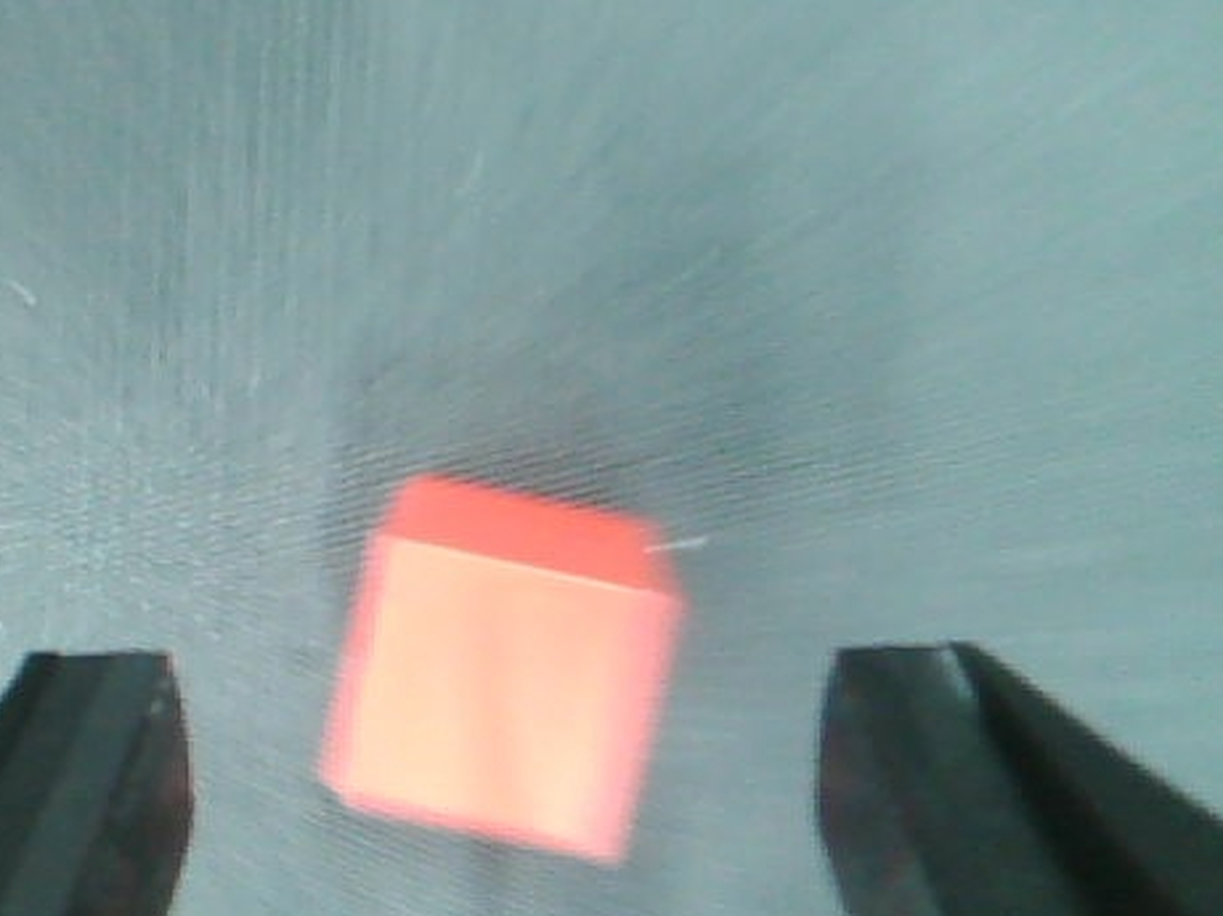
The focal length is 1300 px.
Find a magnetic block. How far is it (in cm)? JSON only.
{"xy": [500, 699], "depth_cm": 15.9}
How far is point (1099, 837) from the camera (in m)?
0.082
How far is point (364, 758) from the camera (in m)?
0.161
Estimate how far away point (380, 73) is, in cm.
18.4
